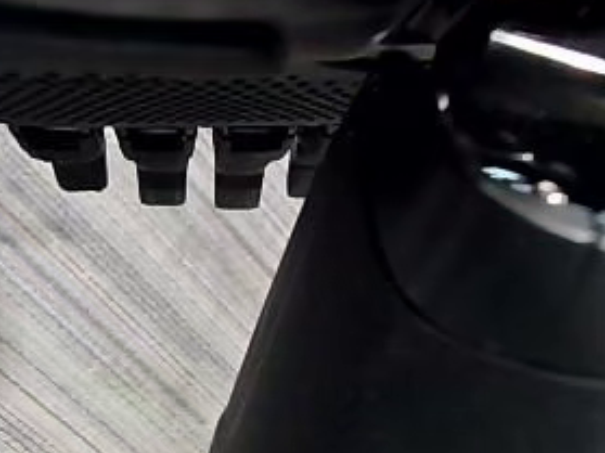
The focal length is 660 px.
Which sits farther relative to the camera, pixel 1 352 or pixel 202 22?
pixel 1 352

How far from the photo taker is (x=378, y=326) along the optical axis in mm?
62

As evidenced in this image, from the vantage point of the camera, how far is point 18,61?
0.193ft

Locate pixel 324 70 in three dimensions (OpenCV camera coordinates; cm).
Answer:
(0.2, -1.6, 6.8)

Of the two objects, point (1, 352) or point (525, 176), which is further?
point (1, 352)

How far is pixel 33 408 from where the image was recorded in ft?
1.791

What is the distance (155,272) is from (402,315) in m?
0.576

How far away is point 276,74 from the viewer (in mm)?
64

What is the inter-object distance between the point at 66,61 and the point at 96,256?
546 mm

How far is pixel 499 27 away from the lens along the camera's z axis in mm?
60

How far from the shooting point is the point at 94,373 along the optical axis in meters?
0.578

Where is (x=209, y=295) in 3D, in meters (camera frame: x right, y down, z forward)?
(-0.094, 0.071, 0.651)

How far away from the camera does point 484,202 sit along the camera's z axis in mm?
58

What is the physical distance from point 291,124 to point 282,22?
39mm

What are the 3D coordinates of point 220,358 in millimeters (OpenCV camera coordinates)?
(-84, 136, 662)

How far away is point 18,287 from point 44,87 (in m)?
0.507

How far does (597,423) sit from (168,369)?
59.5 centimetres

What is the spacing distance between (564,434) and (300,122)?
0.172 feet

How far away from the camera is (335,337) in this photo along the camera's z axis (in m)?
0.064

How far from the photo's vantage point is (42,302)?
550 millimetres

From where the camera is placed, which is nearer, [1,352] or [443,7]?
[443,7]
